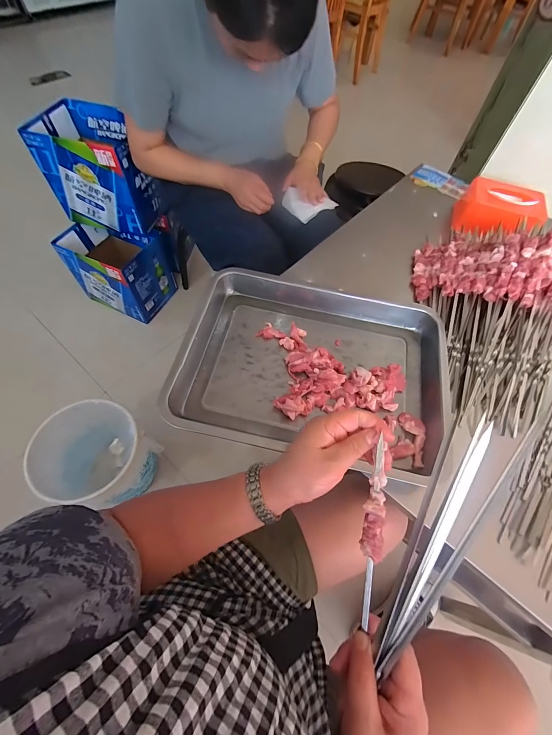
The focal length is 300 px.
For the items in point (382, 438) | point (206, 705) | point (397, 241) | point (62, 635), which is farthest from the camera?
point (397, 241)

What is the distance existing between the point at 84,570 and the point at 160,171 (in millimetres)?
907

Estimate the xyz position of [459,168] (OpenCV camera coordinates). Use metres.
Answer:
(0.747, -0.811, 1.231)

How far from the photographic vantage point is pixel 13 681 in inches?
4.70

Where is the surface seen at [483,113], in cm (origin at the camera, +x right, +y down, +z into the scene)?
(76.1, -93.5, 111.0)

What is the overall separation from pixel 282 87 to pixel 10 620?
0.978 metres

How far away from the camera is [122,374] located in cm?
107.8

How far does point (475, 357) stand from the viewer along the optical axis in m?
0.471

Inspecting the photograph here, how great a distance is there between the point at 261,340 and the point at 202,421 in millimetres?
165

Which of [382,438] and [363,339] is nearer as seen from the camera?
[382,438]

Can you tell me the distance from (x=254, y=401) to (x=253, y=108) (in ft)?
2.362

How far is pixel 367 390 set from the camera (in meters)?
0.447

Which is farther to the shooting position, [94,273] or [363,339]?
[94,273]

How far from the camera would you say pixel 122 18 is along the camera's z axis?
563 millimetres

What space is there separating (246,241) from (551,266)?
619 mm

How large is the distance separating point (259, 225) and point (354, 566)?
2.493ft

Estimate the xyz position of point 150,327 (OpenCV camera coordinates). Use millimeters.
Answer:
(-476, -153, 1144)

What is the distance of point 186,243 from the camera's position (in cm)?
128.2

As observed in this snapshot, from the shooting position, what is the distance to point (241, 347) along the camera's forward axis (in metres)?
0.485

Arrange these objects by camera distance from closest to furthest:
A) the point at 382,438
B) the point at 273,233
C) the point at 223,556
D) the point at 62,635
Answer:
the point at 62,635, the point at 382,438, the point at 223,556, the point at 273,233

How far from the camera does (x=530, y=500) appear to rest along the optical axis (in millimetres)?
393

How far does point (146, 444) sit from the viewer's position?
0.754 meters

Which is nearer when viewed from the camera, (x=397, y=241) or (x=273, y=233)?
(x=397, y=241)
